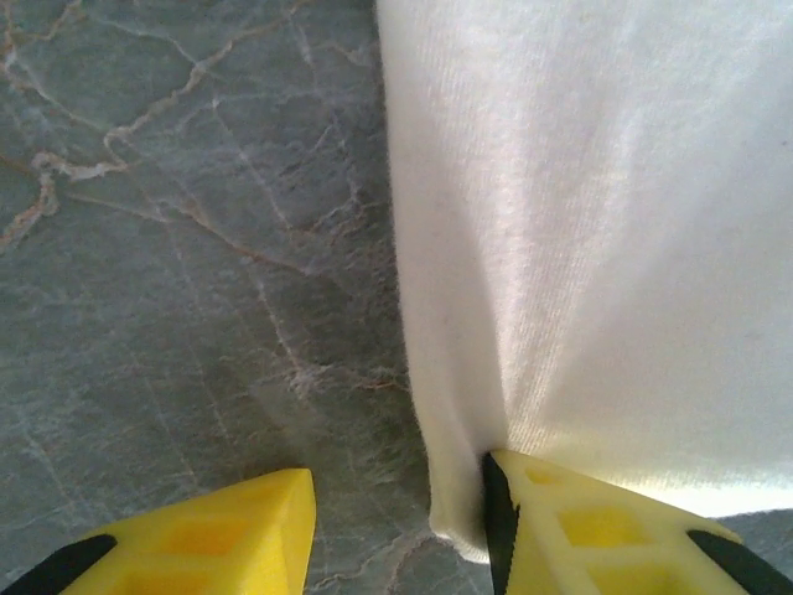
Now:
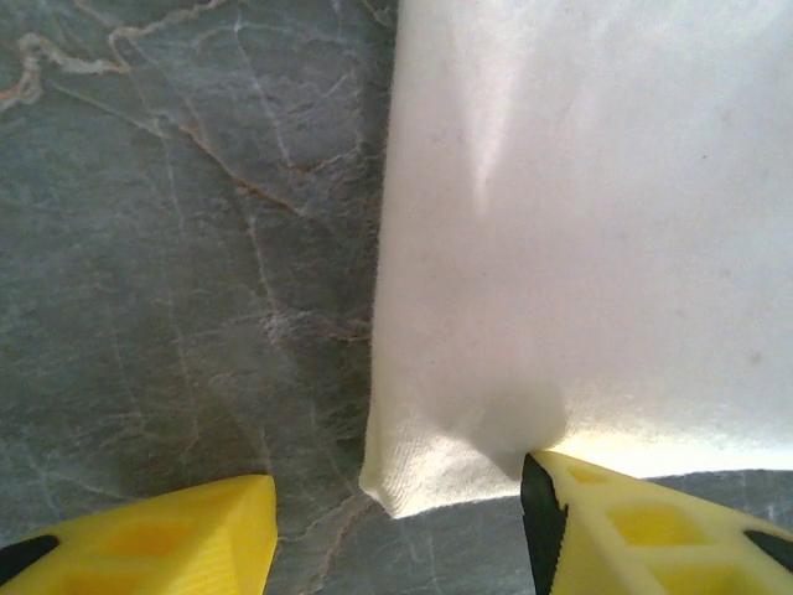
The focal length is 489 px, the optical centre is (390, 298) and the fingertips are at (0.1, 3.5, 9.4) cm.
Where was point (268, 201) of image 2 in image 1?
[273, 265]
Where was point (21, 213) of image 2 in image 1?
[63, 311]
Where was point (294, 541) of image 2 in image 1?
[351, 577]
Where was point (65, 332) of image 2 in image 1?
[116, 408]
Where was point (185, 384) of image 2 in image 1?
[226, 443]
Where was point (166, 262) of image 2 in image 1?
[190, 335]
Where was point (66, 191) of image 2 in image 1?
[94, 285]
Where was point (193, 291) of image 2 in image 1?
[219, 359]
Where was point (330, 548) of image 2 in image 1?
[387, 583]
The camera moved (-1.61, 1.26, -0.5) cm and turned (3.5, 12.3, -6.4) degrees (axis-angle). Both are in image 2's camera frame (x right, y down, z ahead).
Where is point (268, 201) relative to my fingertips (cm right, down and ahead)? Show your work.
Same point in image 1: (273, 265)
Lens distortion: small
Corrected for the turn = (273, 265) rotated by (-3.5, -12.3, 6.4) degrees = (158, 274)
Disparity in x = 158 - 268 = -110 px
Pixels from centre = 158 - 390 = -232 px
Depth = (focal length × move right - pixels from centre × move ahead) / disparity = (489 × (-1.61) - (-232) × (-0.5)) / (-110) = (-787.29 - 116) / (-110) = -903.29 / (-110) = 8.2 cm
Right of the camera = (x - centre x) × depth / focal length = (268 - 390) × 8.2 / 489 = -2.0 cm
Down from the camera = (y - centre y) × depth / focal length = (201 - 298) × 8.2 / 489 = -1.6 cm
Offset = (right, down, depth) - fingertips = (-2.0, -1.6, 8.2) - (0.1, 3.5, 9.4) = (-2.1, -5.1, -1.2) cm
Is that point where the fingertips would close? no
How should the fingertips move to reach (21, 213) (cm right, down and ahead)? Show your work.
Same point in image 1: (63, 311)
Lens distortion: small
Corrected for the turn = (63, 311) rotated by (-3.5, -12.3, 6.4) degrees = (-119, 296)
Disparity in x = -119 - 21 = -140 px
Pixels from centre = -119 - 390 = -509 px
Depth = (focal length × move right - pixels from centre × move ahead) / disparity = (489 × (-1.61) - (-509) × (-0.5)) / (-140) = (-787.29 - 254.5) / (-140) = -1041.79 / (-140) = 7.4 cm
Right of the camera = (x - centre x) × depth / focal length = (21 - 390) × 7.4 / 489 = -5.6 cm
Down from the camera = (y - centre y) × depth / focal length = (213 - 298) × 7.4 / 489 = -1.3 cm
Offset = (right, down, depth) - fingertips = (-5.6, -1.3, 7.4) - (0.1, 3.5, 9.4) = (-5.7, -4.8, -2.0) cm
Is that point where the fingertips would close? no
